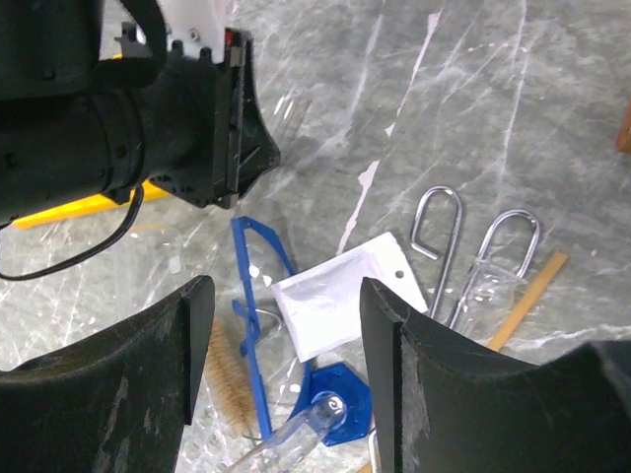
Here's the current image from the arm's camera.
Could you estimate how far the tan brush @ 223,369 is from the camera, in cm? Format: JSON
Answer:
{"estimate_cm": 32}
Tell me the distance between the camera and the white packet @ 340,296. Give it in cm. Format: JSON
Answer:
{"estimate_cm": 30}
Let me know the depth of the blue-framed goggles @ 246,270. Give it in cm. Format: JSON
Answer:
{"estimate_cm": 30}
